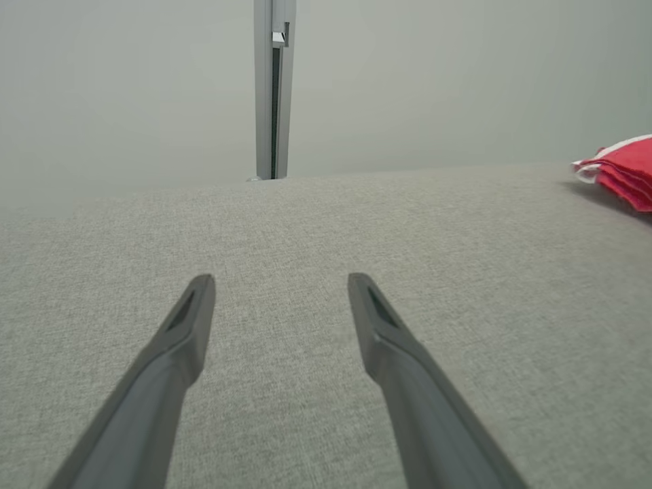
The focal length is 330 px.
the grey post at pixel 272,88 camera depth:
60.4cm
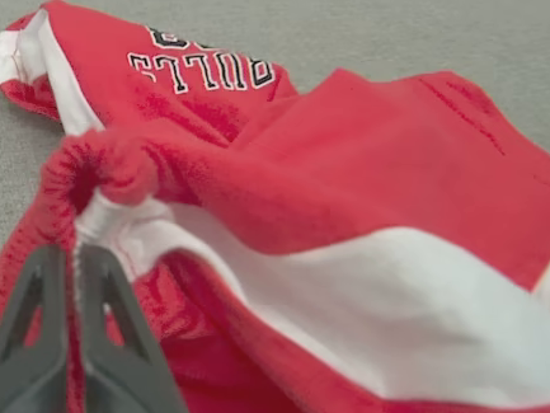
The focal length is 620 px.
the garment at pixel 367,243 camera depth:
12.2cm
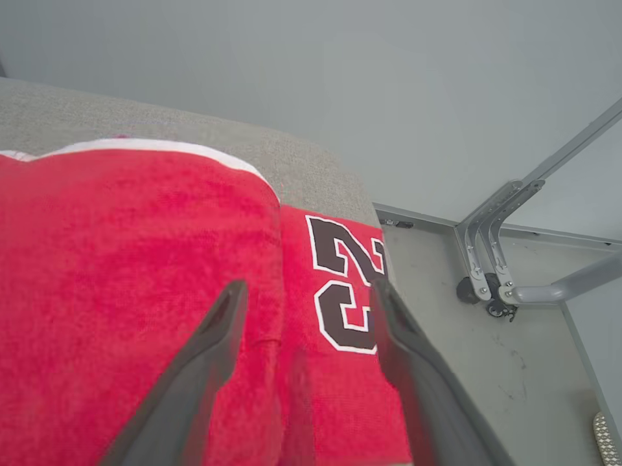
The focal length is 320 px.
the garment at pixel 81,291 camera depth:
11.9cm
